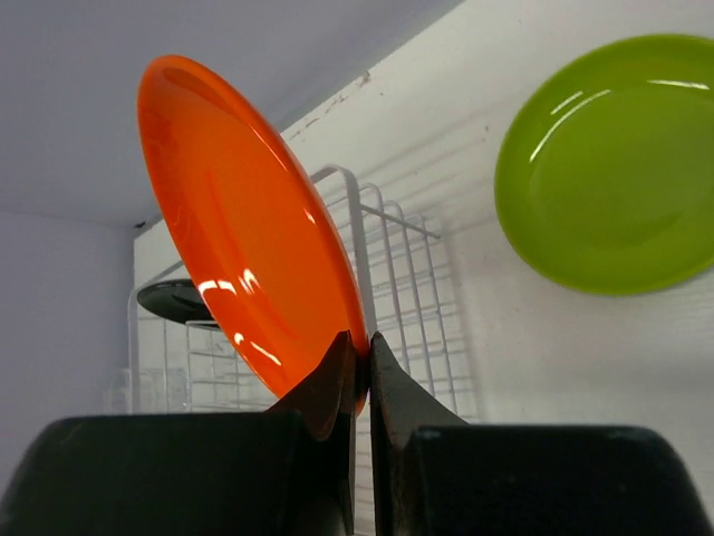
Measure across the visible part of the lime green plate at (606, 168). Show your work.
Actual span ≈ 15.0 cm
Opposite edges: (604, 47), (604, 293)
Span in pixels = 293 - 47 = 246 px
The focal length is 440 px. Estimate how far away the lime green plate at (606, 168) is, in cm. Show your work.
Distance from the camera = focal length × actual span / span in pixels = 440 × 15.0 / 246 = 26.8 cm
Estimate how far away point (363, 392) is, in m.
0.127
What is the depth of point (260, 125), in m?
0.116
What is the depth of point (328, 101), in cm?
47.3
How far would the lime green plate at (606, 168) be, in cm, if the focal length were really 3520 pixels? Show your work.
Distance from the camera = focal length × actual span / span in pixels = 3520 × 15.0 / 246 = 214.6 cm
